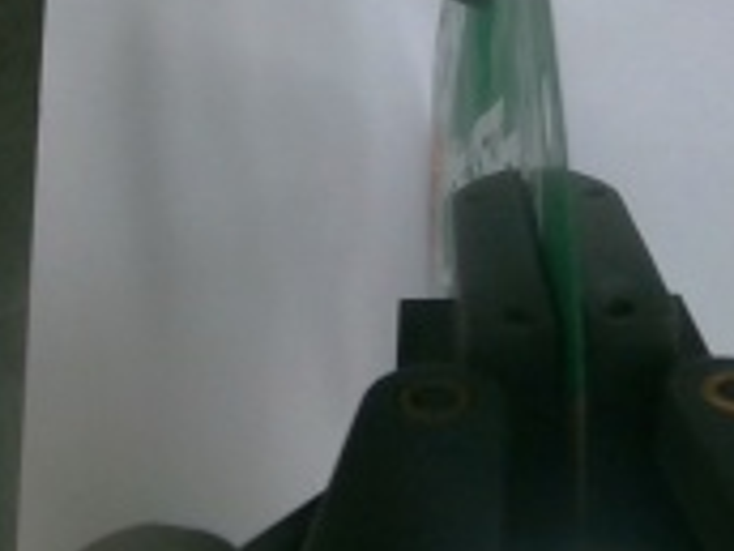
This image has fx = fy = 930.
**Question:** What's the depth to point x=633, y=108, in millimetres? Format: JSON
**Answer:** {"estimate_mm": 306}

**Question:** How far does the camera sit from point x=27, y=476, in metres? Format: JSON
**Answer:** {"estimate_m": 0.324}

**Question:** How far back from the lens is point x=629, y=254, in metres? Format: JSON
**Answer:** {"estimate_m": 0.094}

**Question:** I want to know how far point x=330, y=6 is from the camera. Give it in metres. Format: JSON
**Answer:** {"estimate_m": 0.322}

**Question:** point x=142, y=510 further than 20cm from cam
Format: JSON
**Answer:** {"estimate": true}

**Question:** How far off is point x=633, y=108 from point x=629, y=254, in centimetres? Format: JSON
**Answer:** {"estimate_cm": 22.7}

